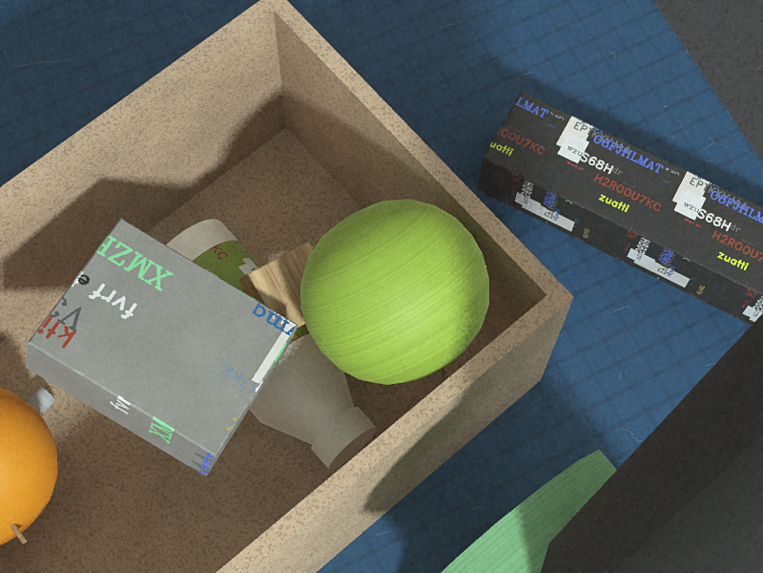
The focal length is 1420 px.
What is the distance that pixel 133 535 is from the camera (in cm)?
68.1

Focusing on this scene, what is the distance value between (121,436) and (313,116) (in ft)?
0.607

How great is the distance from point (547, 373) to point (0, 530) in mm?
276

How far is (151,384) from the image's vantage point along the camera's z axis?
0.589 metres

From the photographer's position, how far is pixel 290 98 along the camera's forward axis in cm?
72.0

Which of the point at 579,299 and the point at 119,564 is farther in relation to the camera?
the point at 579,299

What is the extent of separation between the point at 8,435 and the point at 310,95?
0.706 ft

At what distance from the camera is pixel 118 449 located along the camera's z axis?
696mm

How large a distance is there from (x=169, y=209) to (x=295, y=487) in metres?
0.160

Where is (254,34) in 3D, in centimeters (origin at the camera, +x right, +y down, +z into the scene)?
(-5.9, -11.6, 65.6)

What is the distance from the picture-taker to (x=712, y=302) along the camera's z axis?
0.726m

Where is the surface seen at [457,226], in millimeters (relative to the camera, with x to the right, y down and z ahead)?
(32, -25, 594)

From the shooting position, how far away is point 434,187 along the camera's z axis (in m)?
0.630

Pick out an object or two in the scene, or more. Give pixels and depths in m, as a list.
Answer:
- box (160,346): 0.597 m

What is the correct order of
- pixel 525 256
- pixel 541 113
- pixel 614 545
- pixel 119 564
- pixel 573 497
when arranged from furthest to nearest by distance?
pixel 541 113
pixel 119 564
pixel 525 256
pixel 573 497
pixel 614 545

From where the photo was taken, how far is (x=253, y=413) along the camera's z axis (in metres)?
0.679

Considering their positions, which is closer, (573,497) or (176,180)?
(573,497)

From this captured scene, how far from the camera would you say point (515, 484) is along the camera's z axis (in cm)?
69.6
